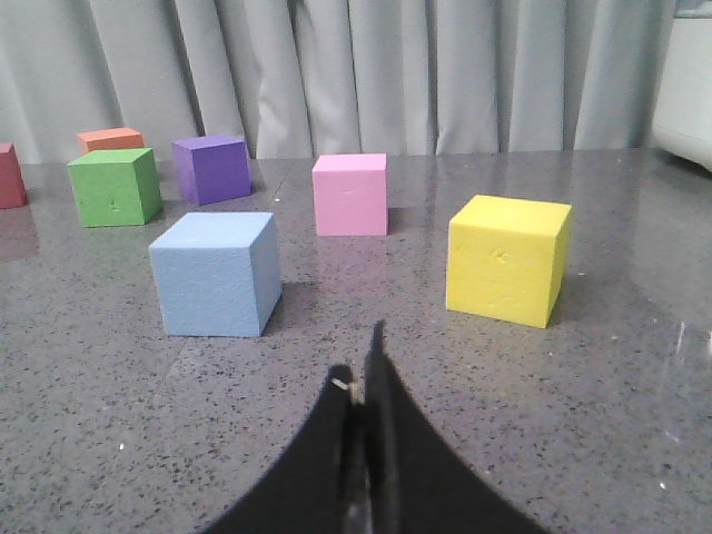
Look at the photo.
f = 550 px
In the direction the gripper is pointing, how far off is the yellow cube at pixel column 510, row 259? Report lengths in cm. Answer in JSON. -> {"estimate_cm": 20.0}
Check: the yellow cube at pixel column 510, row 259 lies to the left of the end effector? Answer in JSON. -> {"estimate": false}
